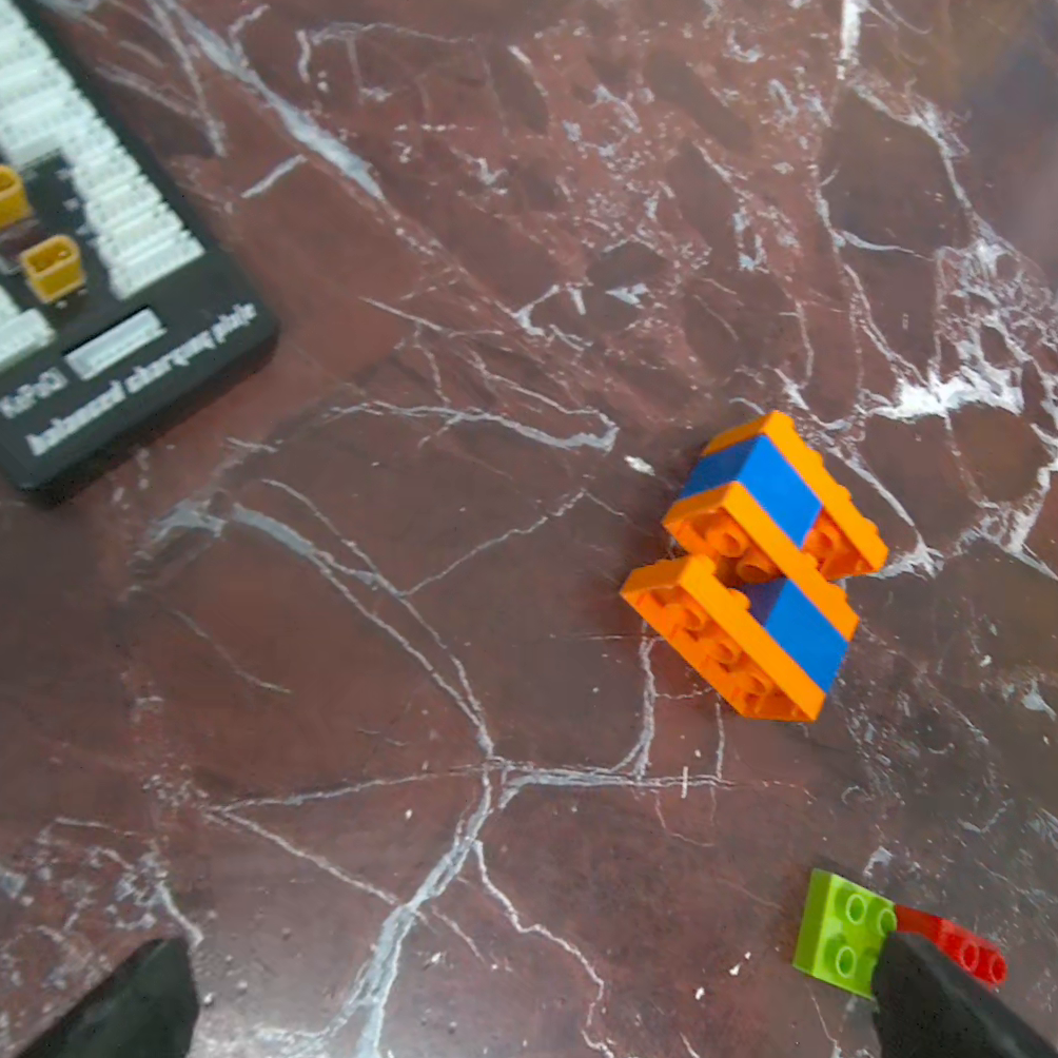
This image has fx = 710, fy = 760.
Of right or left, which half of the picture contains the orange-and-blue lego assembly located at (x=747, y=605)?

right

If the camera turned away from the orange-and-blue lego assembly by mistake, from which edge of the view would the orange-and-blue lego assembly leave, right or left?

right

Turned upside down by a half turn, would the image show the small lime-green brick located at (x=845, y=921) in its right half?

no

